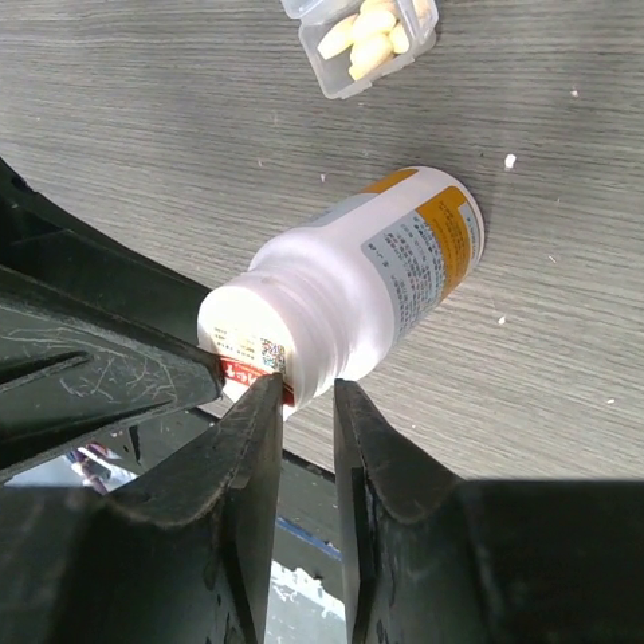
The breadth of the white pill bottle @ 349,275 is about 0.043 metres.
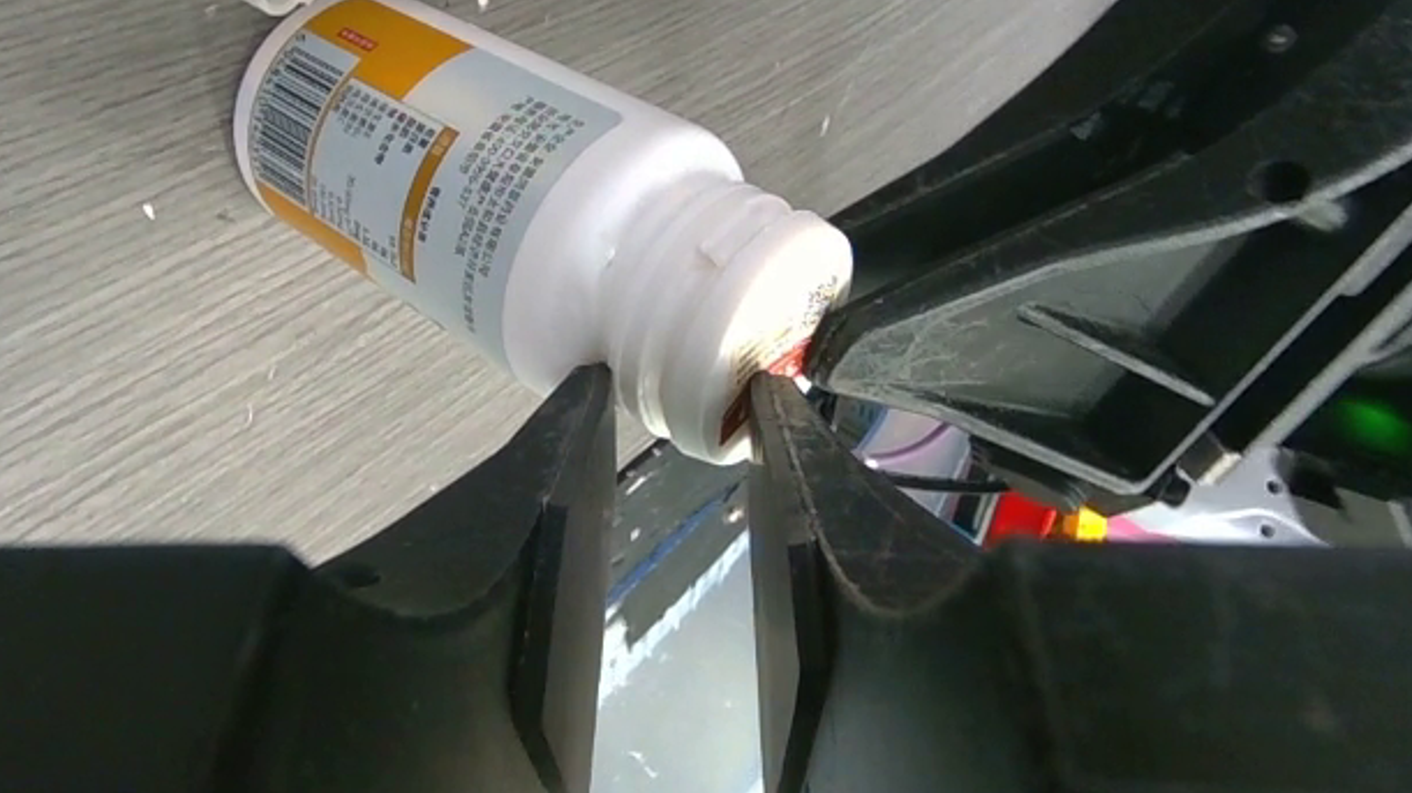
The breadth of the white round plastic bottle @ 523,199 is about 0.044 metres.
